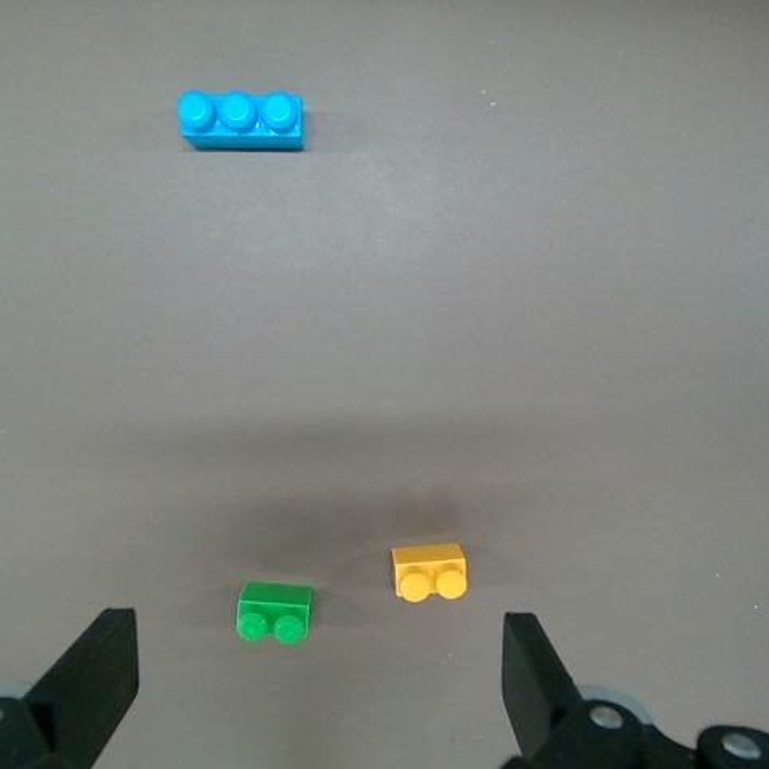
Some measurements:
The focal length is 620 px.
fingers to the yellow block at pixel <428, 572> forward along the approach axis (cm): 37
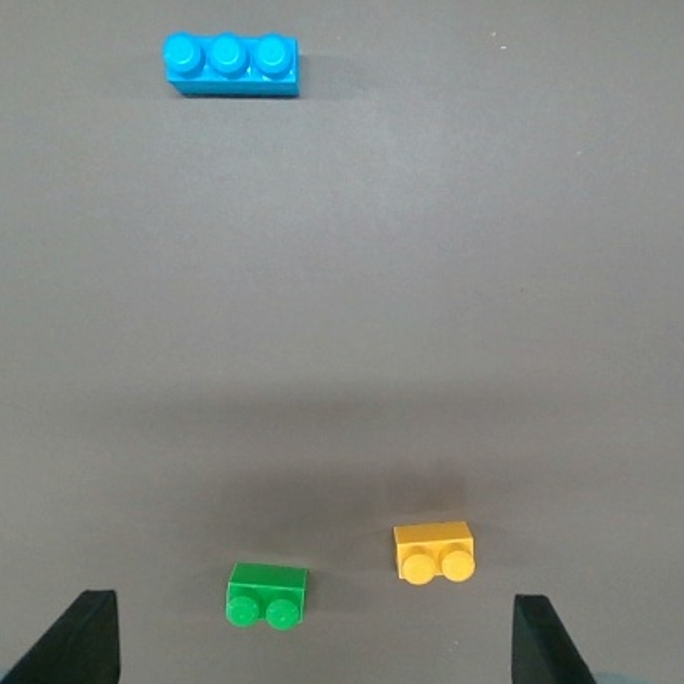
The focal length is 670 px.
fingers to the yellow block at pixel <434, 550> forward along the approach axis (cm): 37
